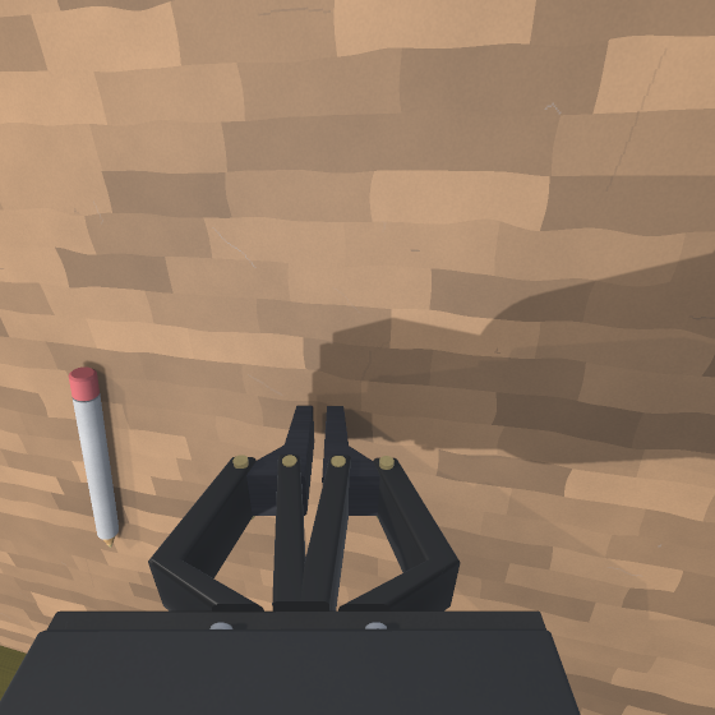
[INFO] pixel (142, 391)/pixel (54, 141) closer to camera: pixel (54, 141)
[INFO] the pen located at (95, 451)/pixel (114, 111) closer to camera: pixel (114, 111)
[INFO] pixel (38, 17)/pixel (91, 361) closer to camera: pixel (38, 17)
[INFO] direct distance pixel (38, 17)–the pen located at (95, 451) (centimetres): 16.4
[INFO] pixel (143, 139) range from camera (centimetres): 14.2
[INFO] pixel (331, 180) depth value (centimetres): 13.4
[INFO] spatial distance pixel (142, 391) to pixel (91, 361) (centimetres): 2.5
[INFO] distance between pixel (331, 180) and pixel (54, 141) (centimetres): 9.5
